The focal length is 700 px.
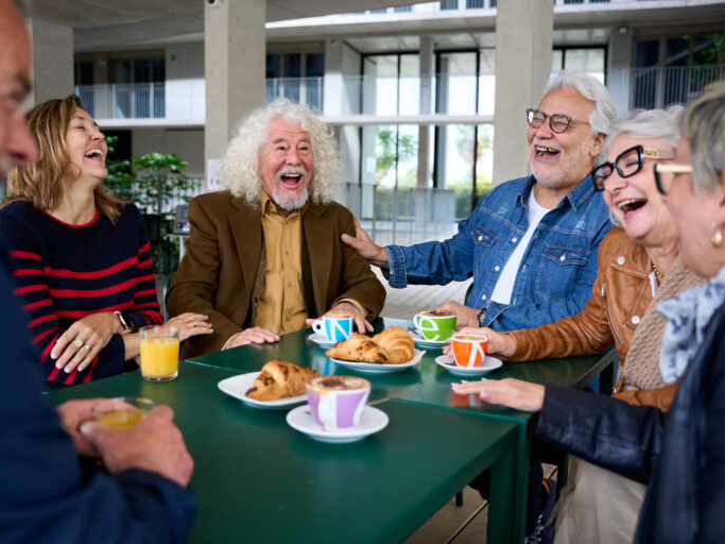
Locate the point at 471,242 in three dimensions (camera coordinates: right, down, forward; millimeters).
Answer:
(461, -123, 2980)

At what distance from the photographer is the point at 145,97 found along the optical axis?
62.9 feet

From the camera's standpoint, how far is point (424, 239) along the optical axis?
14367 mm

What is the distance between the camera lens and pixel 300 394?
1364 mm

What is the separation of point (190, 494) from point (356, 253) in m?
2.08

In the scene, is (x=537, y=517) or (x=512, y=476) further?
(x=537, y=517)

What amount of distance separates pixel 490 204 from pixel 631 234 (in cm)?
109

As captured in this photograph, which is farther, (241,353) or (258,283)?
(258,283)

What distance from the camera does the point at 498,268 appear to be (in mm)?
2666

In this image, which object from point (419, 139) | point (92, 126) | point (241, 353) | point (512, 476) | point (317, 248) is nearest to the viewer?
point (512, 476)

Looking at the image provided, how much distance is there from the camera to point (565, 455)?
92.8 inches

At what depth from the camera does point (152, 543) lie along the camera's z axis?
68cm

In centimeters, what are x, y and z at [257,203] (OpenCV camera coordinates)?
(-40, -26, 269)

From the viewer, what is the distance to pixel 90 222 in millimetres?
2226

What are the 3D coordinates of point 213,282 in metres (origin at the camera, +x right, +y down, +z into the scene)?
(-0.54, 0.04, 2.55)

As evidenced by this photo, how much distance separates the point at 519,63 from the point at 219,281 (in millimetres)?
4490

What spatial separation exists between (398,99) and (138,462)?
727 inches

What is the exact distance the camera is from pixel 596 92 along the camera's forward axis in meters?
2.64

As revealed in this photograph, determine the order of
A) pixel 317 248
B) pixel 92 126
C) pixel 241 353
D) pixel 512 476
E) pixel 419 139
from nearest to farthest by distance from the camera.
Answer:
pixel 512 476 < pixel 241 353 < pixel 92 126 < pixel 317 248 < pixel 419 139

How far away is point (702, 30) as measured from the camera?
638 inches

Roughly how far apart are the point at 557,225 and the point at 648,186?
79cm

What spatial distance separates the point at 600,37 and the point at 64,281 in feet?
58.2
